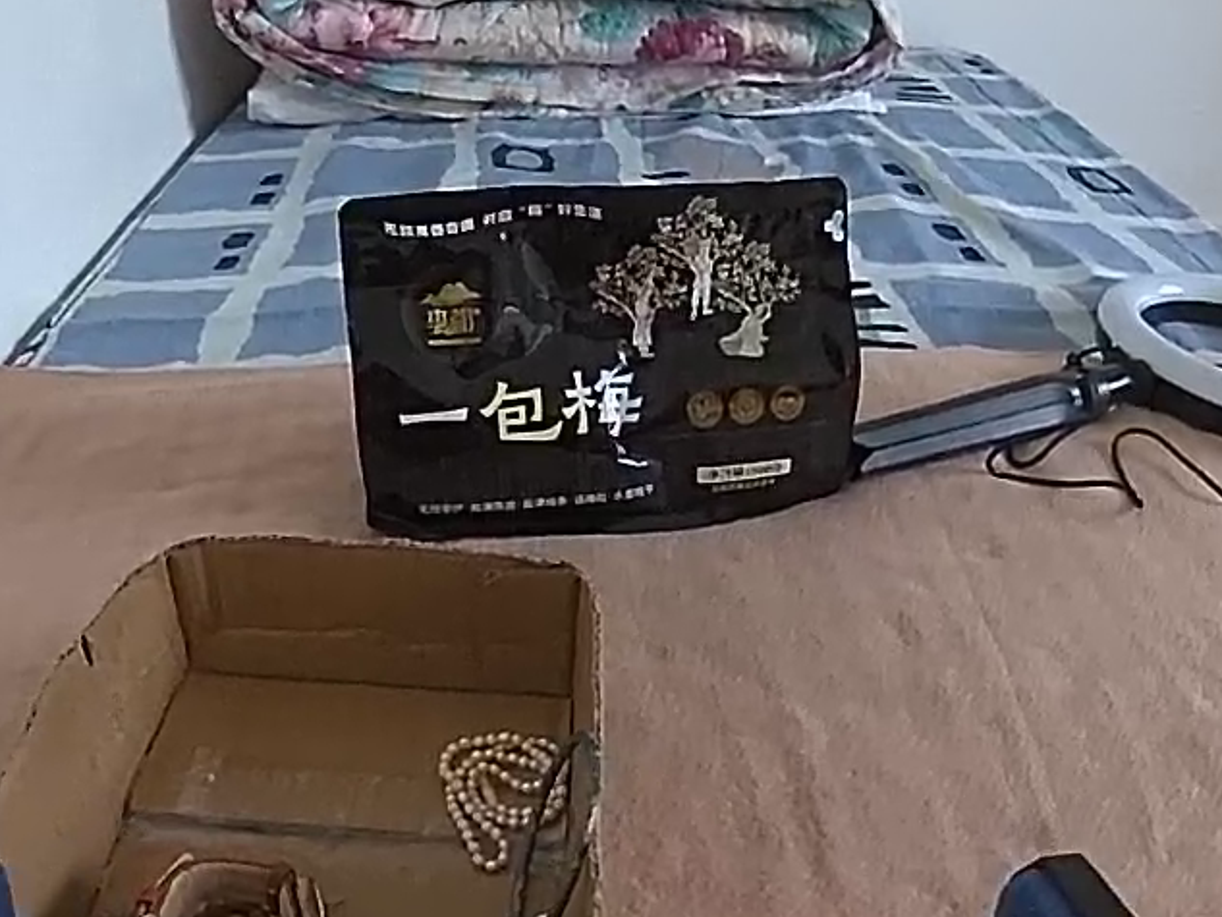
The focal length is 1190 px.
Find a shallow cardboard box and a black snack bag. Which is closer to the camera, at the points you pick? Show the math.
Shallow cardboard box: at (267, 697), depth ≈ 44.9 cm
Black snack bag: at (566, 358), depth ≈ 52.8 cm
Depths: 44.9 < 52.8
Closer: shallow cardboard box
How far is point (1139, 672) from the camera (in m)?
0.446
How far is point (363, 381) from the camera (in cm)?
51.2
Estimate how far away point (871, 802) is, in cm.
40.0
